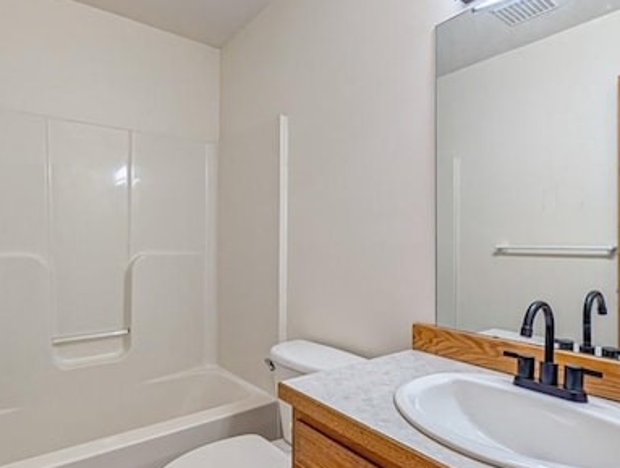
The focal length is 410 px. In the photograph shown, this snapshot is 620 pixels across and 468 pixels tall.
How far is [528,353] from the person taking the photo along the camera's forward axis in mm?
1006

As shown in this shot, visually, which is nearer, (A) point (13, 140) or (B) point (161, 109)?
(A) point (13, 140)

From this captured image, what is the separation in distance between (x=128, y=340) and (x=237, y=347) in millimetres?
573

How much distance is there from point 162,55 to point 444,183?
6.03 feet

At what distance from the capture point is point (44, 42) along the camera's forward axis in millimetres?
2020

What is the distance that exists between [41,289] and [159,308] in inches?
22.6

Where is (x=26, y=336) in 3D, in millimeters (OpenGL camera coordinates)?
(-1311, -479, -1888)

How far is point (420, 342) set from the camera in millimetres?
1277

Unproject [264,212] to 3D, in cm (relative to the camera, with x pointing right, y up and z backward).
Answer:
(-23, 10, -211)

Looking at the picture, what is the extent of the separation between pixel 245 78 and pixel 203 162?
0.54 m

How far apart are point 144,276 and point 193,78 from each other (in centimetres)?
119

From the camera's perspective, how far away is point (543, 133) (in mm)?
1096

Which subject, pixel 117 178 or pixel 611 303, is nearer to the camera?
pixel 611 303

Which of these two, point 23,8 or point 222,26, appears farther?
point 222,26

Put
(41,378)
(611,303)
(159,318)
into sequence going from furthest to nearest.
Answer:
(159,318), (41,378), (611,303)

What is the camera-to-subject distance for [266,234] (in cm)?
209

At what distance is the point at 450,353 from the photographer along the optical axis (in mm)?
1183

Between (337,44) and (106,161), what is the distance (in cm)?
130

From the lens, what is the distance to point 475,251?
122 centimetres

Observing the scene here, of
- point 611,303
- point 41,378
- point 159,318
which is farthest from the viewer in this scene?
point 159,318

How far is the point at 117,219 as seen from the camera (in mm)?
2182

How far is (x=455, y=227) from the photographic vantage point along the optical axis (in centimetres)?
127

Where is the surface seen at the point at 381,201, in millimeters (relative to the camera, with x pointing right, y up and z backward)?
(256, 110, -1505)
